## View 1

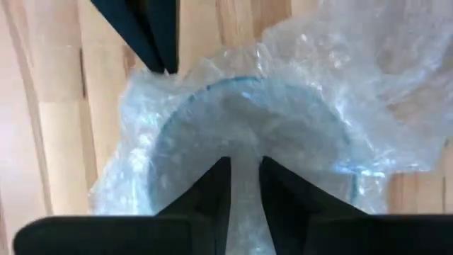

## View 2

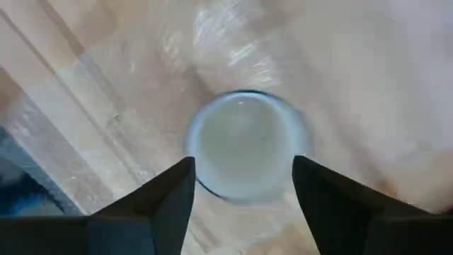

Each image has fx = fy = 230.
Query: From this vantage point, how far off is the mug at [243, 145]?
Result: Approx. 27.7 centimeters.
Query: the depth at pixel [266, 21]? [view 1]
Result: Approx. 19.2 centimeters.
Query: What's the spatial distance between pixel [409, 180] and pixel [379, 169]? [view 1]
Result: Approx. 3.0 centimeters.
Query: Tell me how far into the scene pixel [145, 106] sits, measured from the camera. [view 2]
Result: Approx. 26.6 centimeters.
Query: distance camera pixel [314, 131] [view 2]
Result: Approx. 27.4 centimeters.
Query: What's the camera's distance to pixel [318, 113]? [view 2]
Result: Approx. 26.9 centimeters.
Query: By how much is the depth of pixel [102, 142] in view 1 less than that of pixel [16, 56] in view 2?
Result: 5.2 centimeters.
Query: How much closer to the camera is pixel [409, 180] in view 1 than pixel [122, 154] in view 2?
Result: 7.8 centimeters.
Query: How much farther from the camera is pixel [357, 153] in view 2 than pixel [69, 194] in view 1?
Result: 7.7 centimeters.
